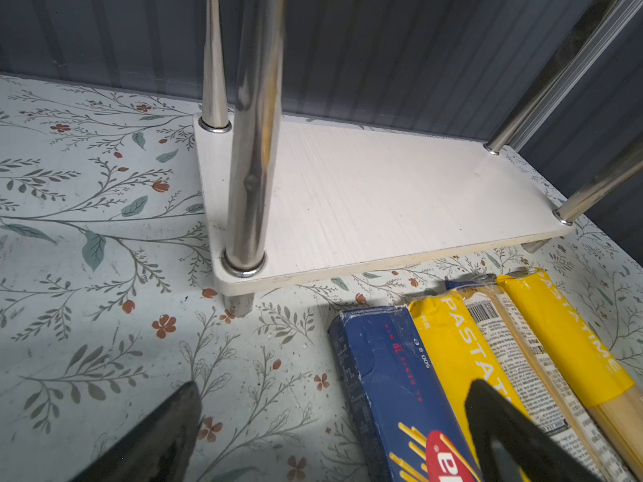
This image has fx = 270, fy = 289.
distance point <535, 301> and point <253, 458>
Answer in m. Tell me briefly. About 0.349 m, straight-line.
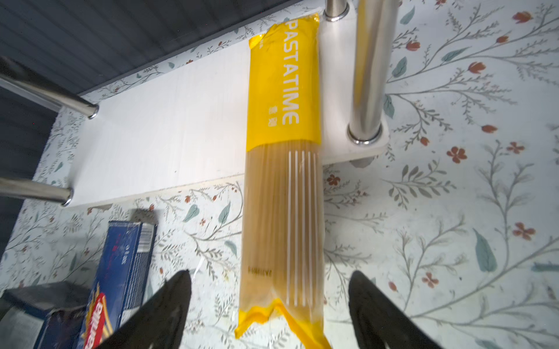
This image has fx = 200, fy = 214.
distance point <406, 148> and point <386, 98>
Answer in m. Tell me briefly. About 0.069 m, straight-line.
